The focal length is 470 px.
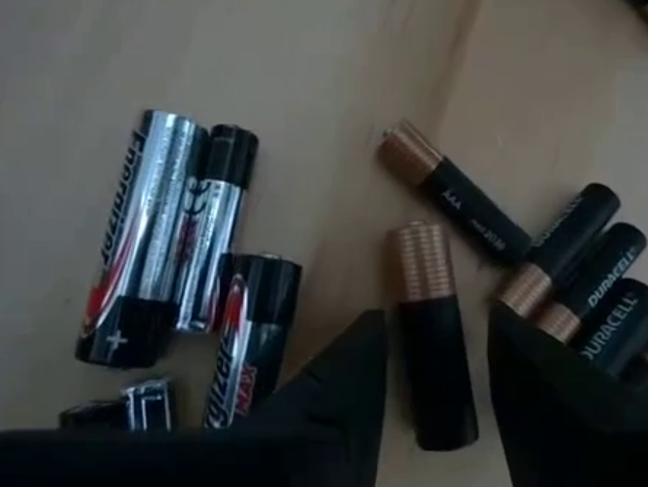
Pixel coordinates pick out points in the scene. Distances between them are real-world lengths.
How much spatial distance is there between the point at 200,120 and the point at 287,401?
7.0 cm

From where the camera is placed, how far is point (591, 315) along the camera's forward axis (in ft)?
0.35

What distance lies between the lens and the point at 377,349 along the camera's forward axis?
8.7 cm

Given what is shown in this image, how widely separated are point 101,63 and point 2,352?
62mm

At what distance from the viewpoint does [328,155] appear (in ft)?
0.37

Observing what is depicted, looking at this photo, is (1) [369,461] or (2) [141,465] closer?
(2) [141,465]

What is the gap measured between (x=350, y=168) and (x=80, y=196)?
58mm

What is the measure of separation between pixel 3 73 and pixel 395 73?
8.5cm

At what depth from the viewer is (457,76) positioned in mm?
120

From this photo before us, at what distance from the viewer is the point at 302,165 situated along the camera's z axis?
11.2 cm

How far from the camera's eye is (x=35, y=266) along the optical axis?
0.334ft

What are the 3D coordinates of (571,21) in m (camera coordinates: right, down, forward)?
(0.071, -0.064, 0.128)

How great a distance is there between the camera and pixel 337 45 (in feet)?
0.38

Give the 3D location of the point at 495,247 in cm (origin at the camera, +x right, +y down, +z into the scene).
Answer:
(4.1, 0.1, 10.9)

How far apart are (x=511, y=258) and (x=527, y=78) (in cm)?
5.2

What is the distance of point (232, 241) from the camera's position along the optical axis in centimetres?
10.1

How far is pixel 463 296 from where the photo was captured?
113mm

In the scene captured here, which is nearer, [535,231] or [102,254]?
[102,254]

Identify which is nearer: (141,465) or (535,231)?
(141,465)

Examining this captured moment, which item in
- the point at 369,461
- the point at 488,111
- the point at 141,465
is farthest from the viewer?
the point at 488,111

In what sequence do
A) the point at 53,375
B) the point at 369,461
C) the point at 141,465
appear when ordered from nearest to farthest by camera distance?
the point at 141,465 → the point at 369,461 → the point at 53,375

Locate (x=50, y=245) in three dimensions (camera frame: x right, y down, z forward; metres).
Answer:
(-0.055, 0.000, 0.103)
